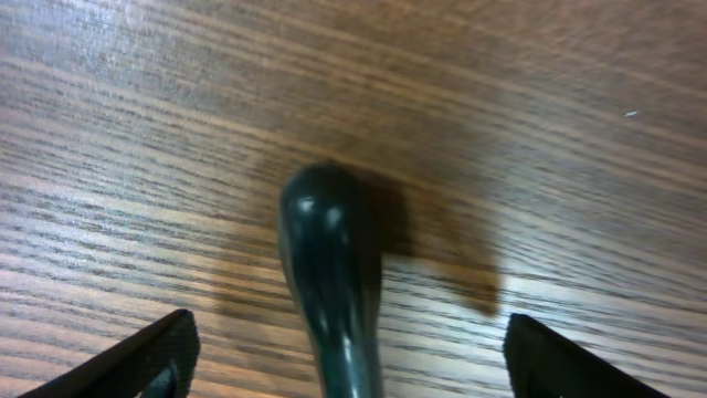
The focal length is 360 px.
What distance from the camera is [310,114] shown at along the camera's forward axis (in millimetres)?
85

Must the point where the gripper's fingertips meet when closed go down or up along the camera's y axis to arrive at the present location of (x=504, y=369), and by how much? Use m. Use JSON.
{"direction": "down", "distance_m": 0.019}

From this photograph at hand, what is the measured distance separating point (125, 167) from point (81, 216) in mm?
20

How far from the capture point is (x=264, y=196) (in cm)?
9.2

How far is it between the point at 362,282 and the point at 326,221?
0.058 feet

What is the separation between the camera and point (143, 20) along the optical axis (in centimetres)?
7.9

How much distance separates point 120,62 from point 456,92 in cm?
7.8

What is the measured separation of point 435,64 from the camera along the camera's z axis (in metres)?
0.081

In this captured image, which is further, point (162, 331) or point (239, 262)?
point (239, 262)

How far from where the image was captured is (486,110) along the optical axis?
0.276ft

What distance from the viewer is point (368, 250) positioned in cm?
8.2

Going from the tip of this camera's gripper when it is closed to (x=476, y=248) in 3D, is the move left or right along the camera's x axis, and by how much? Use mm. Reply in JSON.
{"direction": "right", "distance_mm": 34}

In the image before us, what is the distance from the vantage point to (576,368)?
0.216 ft

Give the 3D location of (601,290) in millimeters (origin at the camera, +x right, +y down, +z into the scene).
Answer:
(71, 26, 101)

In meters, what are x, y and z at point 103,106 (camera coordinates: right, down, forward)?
(-0.059, -0.022, 0.085)

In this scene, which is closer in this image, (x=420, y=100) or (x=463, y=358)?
(x=420, y=100)

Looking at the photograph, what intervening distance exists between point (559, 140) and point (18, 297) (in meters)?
0.156

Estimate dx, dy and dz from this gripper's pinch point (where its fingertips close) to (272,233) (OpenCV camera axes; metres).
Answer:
(-0.021, -0.025, 0.001)

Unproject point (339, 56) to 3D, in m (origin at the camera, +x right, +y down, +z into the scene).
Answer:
(-0.002, -0.032, 0.081)

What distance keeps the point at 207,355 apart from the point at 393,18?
0.356 feet

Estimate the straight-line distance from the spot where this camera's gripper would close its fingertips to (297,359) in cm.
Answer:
2.7

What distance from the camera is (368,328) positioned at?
0.088 meters

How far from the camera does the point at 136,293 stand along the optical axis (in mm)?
103

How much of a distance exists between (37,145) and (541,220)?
0.130 m
